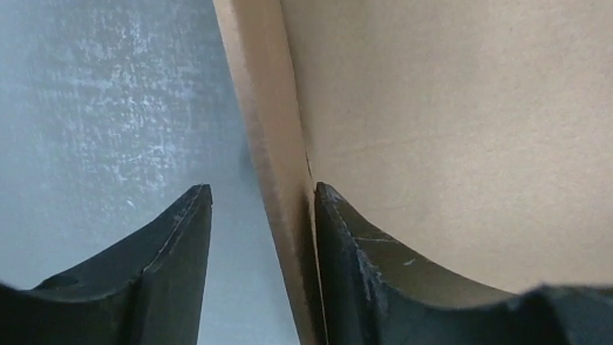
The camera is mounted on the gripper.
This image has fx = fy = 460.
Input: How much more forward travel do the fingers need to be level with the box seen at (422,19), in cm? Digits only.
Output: 4.1
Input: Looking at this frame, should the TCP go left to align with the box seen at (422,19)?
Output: nope
